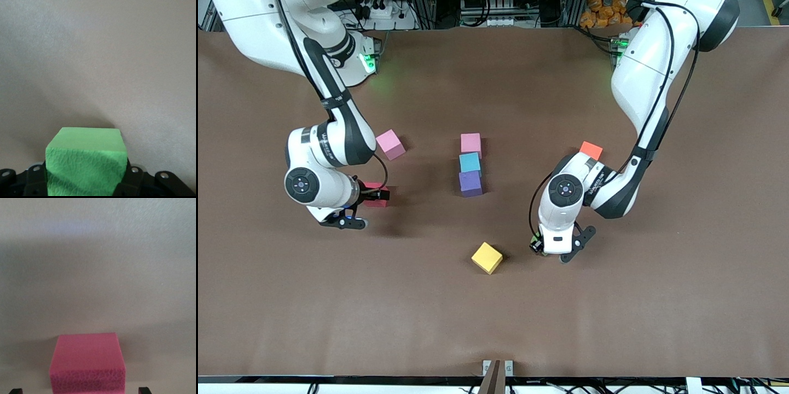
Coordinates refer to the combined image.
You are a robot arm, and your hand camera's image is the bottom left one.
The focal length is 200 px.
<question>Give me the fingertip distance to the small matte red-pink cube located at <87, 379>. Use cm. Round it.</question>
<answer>2</answer>
